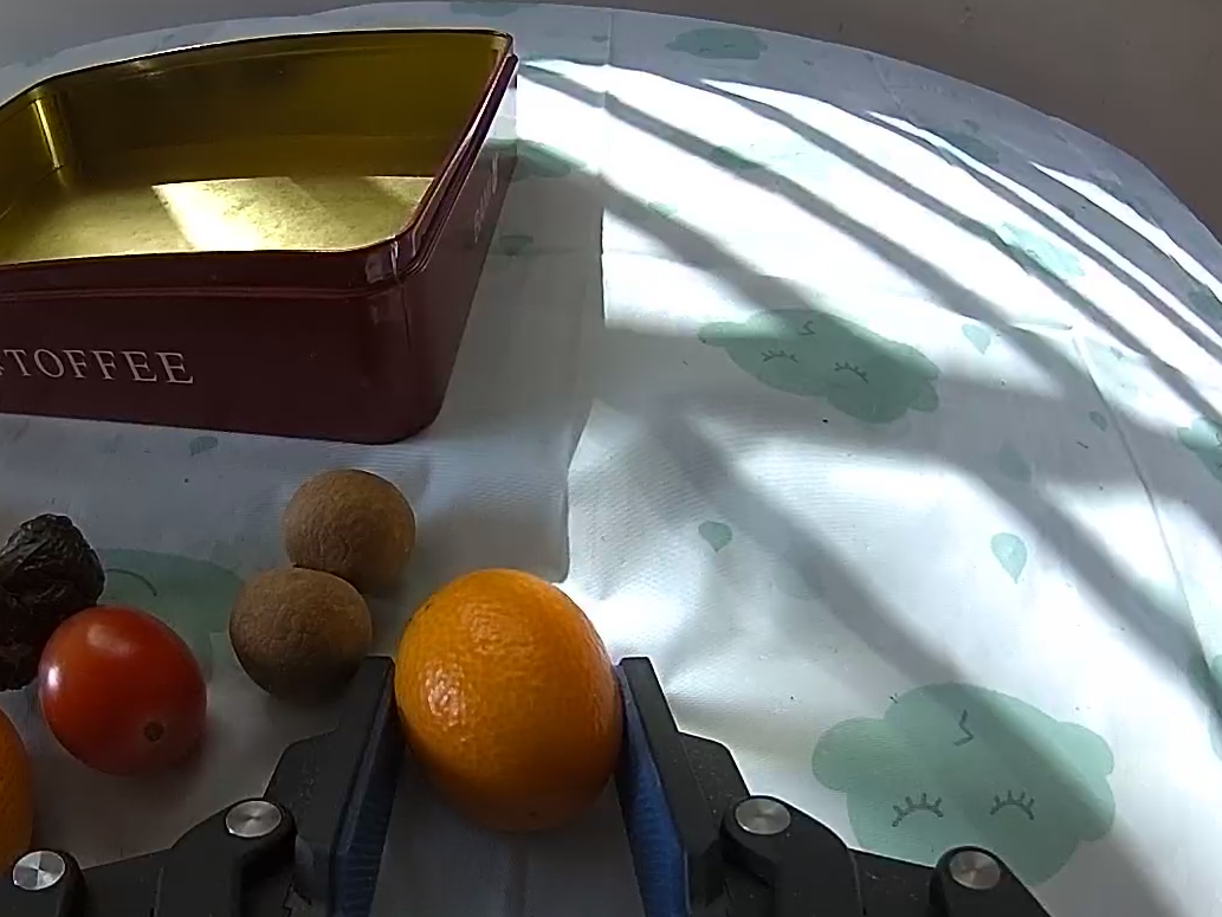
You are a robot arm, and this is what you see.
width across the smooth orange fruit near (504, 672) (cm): 3.1
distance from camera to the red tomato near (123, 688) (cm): 10.3
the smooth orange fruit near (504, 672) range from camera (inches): 3.8
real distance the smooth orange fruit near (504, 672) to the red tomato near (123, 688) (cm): 6.2
